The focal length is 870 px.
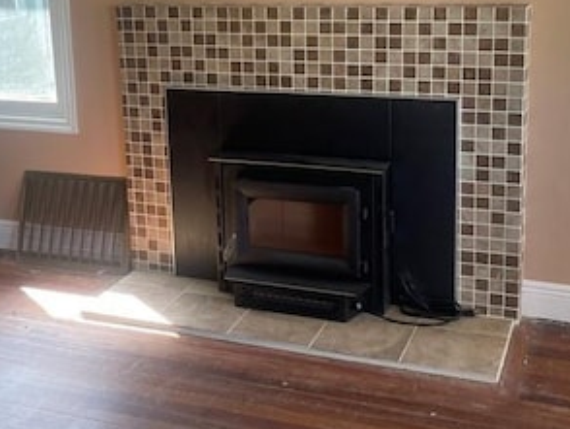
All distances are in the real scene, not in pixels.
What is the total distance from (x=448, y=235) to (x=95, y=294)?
1391mm

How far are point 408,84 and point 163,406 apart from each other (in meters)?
1.38

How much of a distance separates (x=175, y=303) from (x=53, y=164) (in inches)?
37.1

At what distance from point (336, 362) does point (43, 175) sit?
1.65m

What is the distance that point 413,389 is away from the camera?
2786 millimetres

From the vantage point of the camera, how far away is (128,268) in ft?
12.1

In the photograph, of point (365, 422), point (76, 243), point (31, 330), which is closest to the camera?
point (365, 422)

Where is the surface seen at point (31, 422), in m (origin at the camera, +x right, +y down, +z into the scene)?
(-0.75, 0.61, 2.59)

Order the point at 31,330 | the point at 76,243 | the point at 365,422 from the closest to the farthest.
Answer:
the point at 365,422 < the point at 31,330 < the point at 76,243

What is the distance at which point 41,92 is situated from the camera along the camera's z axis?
376 cm

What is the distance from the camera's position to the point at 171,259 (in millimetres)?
3621

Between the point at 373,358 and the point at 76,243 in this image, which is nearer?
the point at 373,358

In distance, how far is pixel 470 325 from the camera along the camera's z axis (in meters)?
3.17

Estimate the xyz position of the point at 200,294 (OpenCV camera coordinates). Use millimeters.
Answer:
(-335, 308, 3435)

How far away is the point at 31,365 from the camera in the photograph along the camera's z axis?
9.57 ft

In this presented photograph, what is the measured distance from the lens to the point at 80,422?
8.48 feet

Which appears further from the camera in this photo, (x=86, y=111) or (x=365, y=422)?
(x=86, y=111)

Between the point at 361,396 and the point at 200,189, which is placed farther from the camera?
the point at 200,189

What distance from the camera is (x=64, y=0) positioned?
3.51 meters

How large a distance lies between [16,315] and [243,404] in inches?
43.1

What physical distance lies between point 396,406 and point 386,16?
1308 mm

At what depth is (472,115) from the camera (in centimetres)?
305

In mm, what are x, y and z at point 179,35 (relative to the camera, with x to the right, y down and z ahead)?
(-415, -700, 3332)
